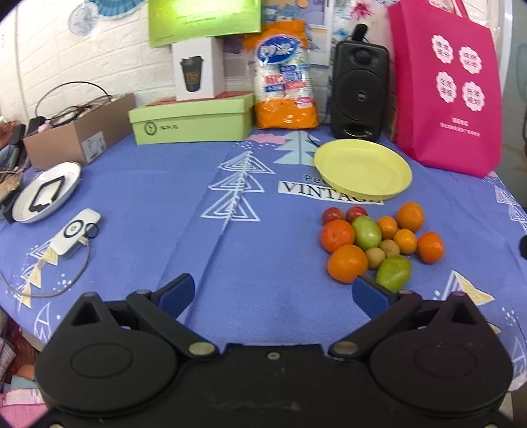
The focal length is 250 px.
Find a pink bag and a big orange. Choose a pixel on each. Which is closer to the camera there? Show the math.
Pink bag: at (449, 95), depth ≈ 39.1 cm
Big orange: at (348, 262), depth ≈ 24.8 cm
Compare the depths: 24.8 < 39.1
Answer: big orange
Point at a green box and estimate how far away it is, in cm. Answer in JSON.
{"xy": [218, 119], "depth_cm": 48.5}
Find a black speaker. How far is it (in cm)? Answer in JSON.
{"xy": [361, 66], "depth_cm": 42.0}
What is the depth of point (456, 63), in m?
0.362
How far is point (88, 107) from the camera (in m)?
0.539
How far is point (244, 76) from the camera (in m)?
0.563
